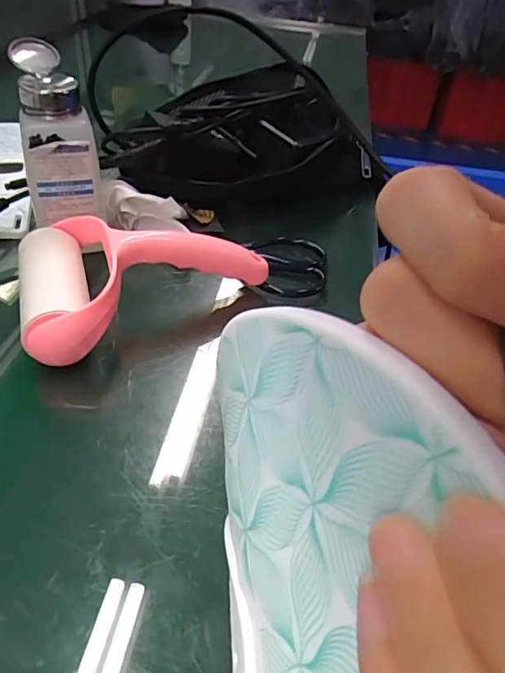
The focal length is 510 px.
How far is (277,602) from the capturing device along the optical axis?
0.127 metres

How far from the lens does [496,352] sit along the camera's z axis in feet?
0.306

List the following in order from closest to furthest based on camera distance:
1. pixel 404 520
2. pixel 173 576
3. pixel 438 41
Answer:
pixel 404 520
pixel 173 576
pixel 438 41

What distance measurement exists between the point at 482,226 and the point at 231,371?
0.285ft

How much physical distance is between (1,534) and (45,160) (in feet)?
2.765

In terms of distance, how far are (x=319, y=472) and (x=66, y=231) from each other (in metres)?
0.321

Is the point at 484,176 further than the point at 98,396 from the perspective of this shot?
Yes

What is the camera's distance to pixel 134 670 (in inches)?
8.04

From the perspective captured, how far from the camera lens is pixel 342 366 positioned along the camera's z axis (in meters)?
0.106

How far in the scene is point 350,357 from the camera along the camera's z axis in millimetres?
104

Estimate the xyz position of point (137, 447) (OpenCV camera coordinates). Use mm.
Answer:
(-247, 240, 1094)

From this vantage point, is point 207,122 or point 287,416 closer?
point 287,416

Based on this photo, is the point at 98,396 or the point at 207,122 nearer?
the point at 98,396

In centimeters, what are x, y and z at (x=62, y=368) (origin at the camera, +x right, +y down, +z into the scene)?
(-12.2, 2.1, 32.6)

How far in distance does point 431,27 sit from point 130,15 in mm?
1930

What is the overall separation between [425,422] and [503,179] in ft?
2.696

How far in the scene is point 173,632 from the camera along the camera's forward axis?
21.5cm

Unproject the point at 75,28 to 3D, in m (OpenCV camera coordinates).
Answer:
(-0.366, -0.637, 1.037)

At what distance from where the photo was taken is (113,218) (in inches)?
17.23

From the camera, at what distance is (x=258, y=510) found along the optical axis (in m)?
0.137

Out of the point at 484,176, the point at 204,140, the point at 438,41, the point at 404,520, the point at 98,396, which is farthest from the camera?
the point at 438,41

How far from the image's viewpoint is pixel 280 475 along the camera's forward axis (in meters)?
0.128

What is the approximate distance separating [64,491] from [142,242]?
0.843 m
